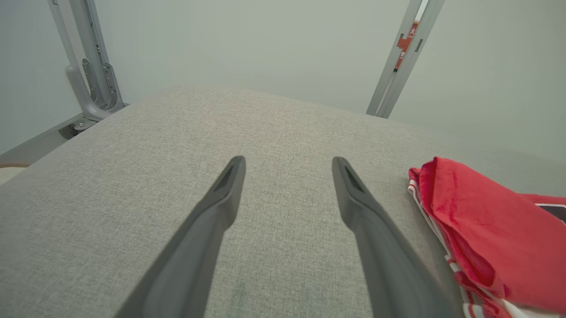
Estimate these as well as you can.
How far from the camera would you say the surface at (221, 100) is? Reply in plain English.
Answer: From the viewpoint of this photo, the surface at (221, 100) is 15.4 inches away.
Estimate depth: the surface at (406, 181). Reply in plain English.
Answer: The range from the camera to the surface at (406, 181) is 10.5 inches.
Compared with the surface at (379, 83), is the surface at (277, 120) farther from the camera? (Y/N)
Answer: N
